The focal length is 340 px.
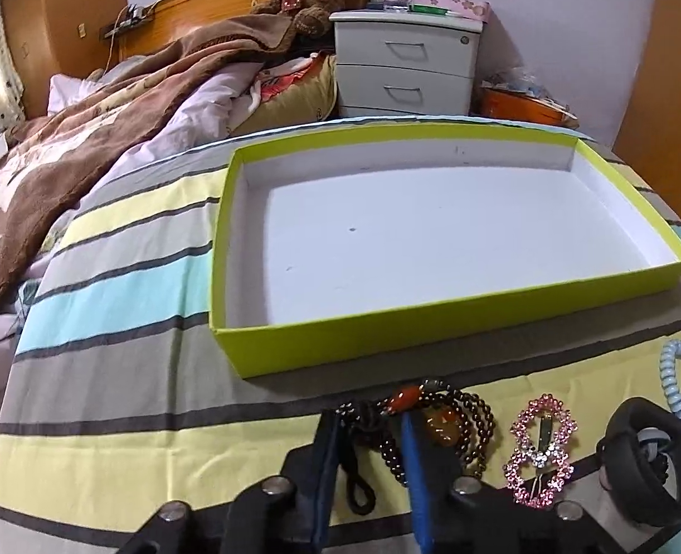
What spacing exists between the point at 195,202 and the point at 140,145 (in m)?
0.375

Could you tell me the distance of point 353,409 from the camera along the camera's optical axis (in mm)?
120

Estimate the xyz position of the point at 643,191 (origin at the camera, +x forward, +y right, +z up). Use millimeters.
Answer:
(245, 306, 107)

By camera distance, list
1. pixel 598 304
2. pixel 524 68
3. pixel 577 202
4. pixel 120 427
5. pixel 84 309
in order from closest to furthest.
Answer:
pixel 120 427
pixel 598 304
pixel 84 309
pixel 577 202
pixel 524 68

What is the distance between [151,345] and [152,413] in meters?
0.037

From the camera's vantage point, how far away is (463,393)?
12.1 centimetres

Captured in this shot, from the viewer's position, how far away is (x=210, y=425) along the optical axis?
12.2 centimetres

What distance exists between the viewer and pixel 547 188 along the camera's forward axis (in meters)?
0.226

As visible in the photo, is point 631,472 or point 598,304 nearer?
point 631,472

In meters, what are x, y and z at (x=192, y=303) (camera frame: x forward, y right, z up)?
(0.166, -0.077, -0.012)

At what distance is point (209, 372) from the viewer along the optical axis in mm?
139

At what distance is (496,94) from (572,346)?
111.7 cm

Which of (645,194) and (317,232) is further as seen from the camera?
(645,194)

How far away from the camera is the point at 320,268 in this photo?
17.4 cm

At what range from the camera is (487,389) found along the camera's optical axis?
0.414ft

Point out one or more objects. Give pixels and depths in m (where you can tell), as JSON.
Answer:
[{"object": "striped cloth", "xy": [141, 260], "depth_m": 0.195}, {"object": "dark bead bracelet", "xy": [464, 422]}]

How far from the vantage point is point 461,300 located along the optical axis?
117mm

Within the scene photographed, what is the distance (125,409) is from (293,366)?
85 millimetres
